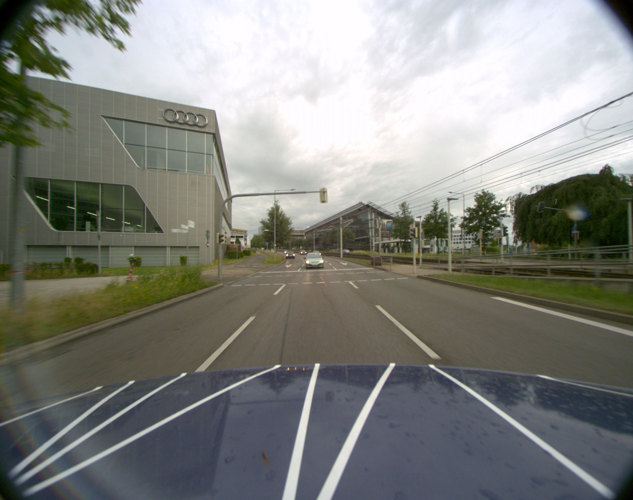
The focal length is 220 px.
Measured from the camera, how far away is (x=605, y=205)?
23.3 metres

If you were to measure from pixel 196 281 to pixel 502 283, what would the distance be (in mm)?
11866

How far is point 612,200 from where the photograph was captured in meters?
23.1

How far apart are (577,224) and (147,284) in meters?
39.5

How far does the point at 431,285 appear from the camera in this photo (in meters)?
9.64

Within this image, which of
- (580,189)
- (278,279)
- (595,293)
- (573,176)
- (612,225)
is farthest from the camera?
(573,176)

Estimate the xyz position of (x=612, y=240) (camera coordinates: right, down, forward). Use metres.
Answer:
(32.71, -1.33, 24.68)

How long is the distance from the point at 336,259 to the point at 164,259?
26.0 metres

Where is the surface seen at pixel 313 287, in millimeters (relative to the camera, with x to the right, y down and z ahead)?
(-203, 1659, 10422)

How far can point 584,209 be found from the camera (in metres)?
24.8

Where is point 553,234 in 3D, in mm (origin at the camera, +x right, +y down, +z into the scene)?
(28053, -2183, 26450)

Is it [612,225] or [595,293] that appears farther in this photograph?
[612,225]

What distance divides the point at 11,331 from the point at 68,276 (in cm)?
1346

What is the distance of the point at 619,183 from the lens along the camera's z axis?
23.9m

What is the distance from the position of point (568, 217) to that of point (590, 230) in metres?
2.30

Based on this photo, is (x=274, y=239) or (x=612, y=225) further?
(x=274, y=239)

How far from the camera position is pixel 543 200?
2848 centimetres

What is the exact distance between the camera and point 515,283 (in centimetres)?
782

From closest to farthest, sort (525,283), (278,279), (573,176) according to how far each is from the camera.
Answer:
(525,283)
(278,279)
(573,176)

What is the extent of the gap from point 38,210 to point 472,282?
4495cm

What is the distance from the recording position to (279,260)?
32.3m

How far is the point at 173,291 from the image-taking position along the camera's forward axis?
25.9 ft

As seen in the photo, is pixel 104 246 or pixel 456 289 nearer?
pixel 456 289
